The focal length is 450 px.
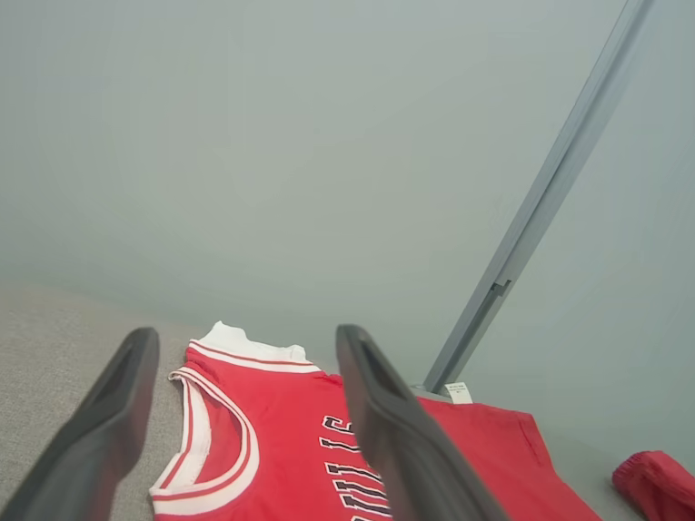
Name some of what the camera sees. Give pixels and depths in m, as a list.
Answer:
- garment (301, 515): 0.289 m

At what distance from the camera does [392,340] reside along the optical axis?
0.915 metres

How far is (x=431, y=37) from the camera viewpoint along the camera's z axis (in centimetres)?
76.2

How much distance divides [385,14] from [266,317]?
53.5 centimetres

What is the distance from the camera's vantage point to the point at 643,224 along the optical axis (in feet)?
3.116

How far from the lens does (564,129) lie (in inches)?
34.01

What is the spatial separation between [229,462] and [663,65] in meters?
0.930

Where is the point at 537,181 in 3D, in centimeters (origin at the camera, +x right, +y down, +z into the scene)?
(32.5, -13.5, 88.4)

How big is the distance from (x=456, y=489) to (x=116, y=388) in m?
0.060

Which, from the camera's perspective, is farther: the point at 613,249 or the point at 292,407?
the point at 613,249

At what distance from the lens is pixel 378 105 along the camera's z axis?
777 millimetres

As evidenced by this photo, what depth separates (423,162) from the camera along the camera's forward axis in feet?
2.704

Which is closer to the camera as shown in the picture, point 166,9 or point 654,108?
point 166,9

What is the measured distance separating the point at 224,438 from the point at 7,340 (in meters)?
0.210

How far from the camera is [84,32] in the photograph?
2.101 feet

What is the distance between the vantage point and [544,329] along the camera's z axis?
984 millimetres

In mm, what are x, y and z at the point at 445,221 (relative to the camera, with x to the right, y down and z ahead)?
(168, -68, 866)

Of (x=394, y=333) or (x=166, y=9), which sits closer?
(x=166, y=9)
